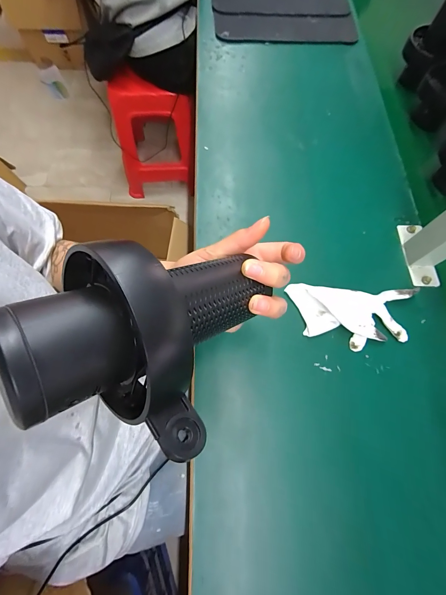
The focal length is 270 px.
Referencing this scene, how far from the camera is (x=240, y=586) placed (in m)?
0.272

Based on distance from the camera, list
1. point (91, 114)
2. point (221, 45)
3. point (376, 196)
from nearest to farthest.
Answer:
1. point (376, 196)
2. point (221, 45)
3. point (91, 114)

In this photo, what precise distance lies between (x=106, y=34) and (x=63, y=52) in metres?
0.964

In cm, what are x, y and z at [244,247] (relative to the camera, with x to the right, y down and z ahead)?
(1.7, -4.1, 22.4)

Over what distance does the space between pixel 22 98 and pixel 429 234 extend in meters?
2.016

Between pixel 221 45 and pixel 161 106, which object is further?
pixel 161 106

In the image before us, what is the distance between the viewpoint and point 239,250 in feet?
0.740

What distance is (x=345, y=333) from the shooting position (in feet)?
1.170

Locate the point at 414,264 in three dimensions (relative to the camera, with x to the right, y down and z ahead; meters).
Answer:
(0.273, -0.046, 0.391)

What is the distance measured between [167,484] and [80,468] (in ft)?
0.474

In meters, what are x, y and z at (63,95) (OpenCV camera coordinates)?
(-0.875, -1.106, 1.499)

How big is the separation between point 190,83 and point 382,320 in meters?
0.958

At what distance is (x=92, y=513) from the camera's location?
32.5 cm

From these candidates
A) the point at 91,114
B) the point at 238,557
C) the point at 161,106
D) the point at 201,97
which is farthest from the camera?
the point at 91,114

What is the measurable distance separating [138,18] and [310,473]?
1.116 metres

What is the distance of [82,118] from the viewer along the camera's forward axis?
1466mm

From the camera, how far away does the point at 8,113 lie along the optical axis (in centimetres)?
143.0

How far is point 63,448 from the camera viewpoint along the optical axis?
27.1 centimetres

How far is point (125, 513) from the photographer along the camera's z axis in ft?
1.153

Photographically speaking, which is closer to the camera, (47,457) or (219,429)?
(47,457)

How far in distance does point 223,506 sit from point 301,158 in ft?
1.671

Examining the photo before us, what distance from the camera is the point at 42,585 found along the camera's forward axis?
332 millimetres

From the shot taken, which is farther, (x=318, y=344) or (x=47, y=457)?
(x=318, y=344)
